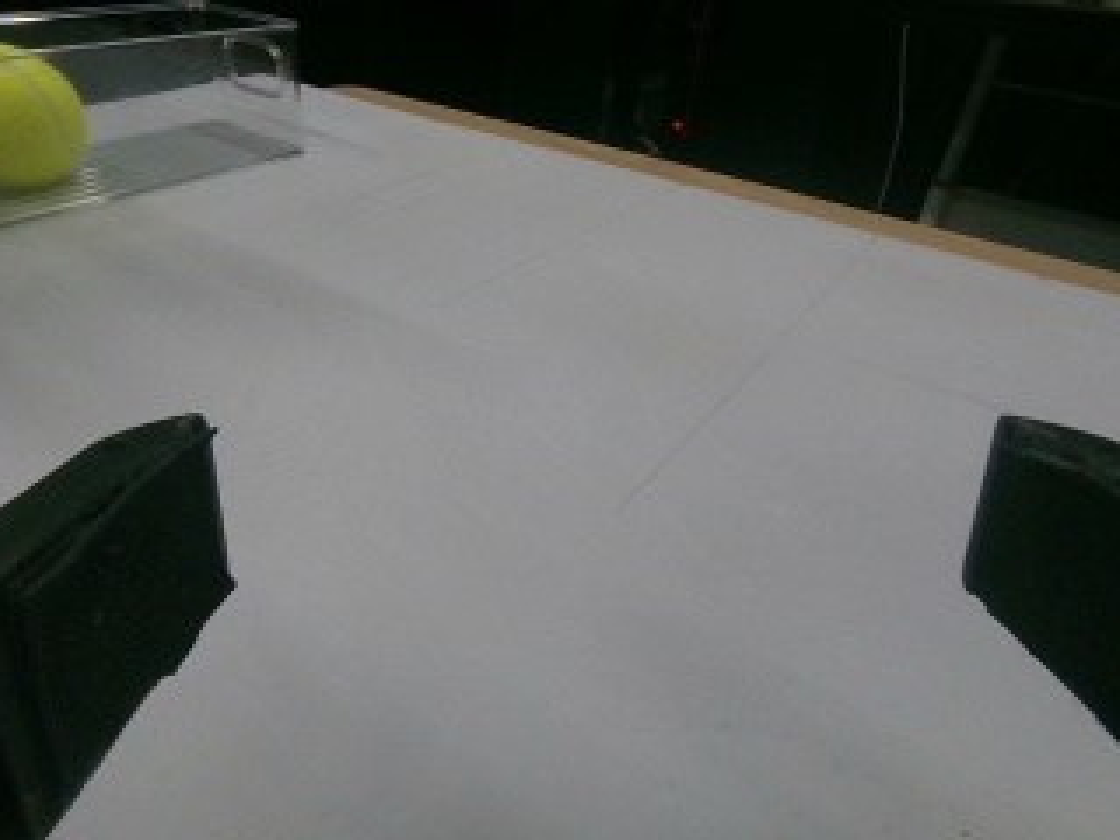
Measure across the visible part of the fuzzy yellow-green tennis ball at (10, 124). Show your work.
True size ≈ 5.9 cm
Edges: (10, 47), (10, 187)
Apparent size = 187 - 47 = 140 px
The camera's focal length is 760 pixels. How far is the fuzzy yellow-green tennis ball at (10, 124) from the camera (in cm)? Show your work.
Distance = focal length · true size / apparent size = 760 · 5.9 / 140 = 32.0 cm
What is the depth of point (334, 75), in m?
1.177
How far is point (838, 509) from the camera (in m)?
0.223
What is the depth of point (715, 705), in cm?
16.6
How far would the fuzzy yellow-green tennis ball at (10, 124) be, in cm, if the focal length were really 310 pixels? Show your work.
Distance = focal length · true size / apparent size = 310 · 5.9 / 140 = 13.1 cm
